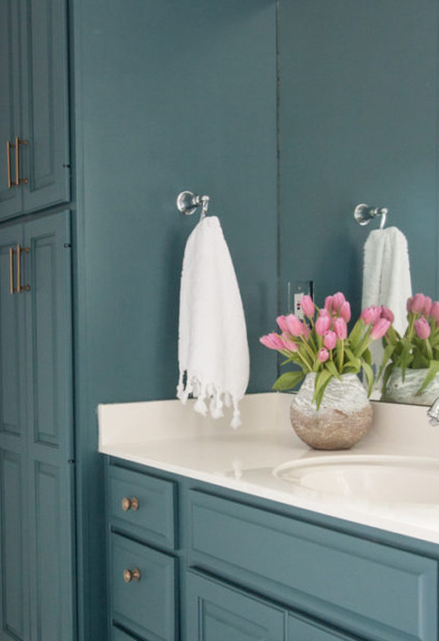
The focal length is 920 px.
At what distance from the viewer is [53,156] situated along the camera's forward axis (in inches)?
88.7

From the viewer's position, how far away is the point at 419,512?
4.55 ft

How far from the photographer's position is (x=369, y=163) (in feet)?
7.13

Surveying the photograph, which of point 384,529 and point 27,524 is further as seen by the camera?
point 27,524

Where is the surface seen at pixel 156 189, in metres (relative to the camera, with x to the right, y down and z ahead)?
(-0.16, -0.32, 2.27)

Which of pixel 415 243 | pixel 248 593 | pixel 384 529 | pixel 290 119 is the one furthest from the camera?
pixel 290 119

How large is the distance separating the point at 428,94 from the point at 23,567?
5.25ft

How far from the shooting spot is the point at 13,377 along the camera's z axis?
2.54 metres

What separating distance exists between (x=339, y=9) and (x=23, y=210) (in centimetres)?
95

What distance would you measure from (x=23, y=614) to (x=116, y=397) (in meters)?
0.74

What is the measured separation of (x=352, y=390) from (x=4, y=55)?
135cm

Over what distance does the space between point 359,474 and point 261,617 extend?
38 centimetres

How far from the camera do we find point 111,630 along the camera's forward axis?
2194mm

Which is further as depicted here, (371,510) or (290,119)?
(290,119)

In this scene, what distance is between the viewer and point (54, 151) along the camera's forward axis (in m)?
2.25

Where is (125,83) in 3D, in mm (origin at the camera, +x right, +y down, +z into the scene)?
(-228, -574, 2228)

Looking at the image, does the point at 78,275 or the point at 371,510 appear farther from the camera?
the point at 78,275

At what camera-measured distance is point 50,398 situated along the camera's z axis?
2.30 meters

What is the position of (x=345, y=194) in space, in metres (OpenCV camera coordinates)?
(0.31, -0.31, 2.24)

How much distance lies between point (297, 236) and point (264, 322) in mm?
245

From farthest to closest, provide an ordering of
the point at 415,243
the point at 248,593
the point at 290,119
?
1. the point at 290,119
2. the point at 415,243
3. the point at 248,593

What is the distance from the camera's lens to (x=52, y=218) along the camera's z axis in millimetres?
2262

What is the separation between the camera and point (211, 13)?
7.72ft
